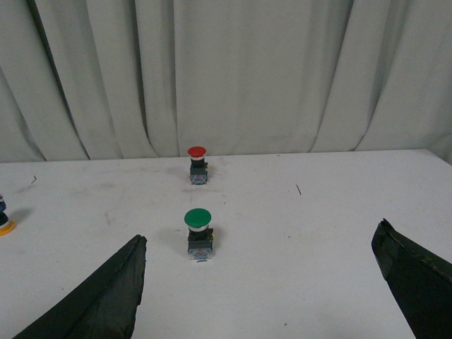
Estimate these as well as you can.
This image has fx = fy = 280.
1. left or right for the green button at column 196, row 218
Going by the photo, left.
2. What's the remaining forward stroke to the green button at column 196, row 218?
Looks like 0.238 m.
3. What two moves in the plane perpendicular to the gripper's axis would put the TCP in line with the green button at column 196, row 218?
Go 0.051 m to the left and 0.187 m down.
